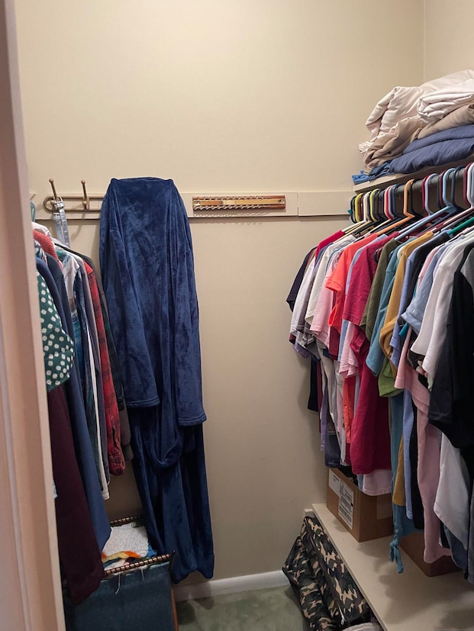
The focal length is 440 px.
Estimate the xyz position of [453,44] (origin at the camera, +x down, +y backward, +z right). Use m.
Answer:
(-1.04, -1.68, 0.83)

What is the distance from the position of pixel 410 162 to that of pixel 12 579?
1.40 metres

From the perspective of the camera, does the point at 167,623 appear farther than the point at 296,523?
No

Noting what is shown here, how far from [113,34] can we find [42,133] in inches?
18.0

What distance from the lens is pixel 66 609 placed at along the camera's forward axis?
1422 mm

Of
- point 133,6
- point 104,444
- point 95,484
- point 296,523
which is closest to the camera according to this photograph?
point 95,484

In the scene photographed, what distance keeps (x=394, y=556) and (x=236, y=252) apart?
1210 millimetres

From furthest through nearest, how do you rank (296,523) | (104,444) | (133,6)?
(296,523) > (133,6) > (104,444)

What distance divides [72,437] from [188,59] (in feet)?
4.81

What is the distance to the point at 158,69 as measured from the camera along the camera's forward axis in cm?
169

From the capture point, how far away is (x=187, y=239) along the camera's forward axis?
66.4 inches

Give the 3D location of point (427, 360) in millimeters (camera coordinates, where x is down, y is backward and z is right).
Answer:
(105, -1017, 441)

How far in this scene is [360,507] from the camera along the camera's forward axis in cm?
171

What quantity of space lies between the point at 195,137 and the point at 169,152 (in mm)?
118

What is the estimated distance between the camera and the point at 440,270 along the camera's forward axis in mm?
1042

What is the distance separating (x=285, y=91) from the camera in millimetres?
1791

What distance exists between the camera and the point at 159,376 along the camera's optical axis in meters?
1.69

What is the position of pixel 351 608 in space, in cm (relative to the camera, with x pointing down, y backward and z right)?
(100, -149, 39)

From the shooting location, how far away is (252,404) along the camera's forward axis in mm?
1916

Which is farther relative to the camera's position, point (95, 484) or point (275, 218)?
point (275, 218)

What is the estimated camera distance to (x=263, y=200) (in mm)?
1808

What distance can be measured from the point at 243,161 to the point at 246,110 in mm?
201

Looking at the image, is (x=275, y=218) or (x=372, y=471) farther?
(x=275, y=218)
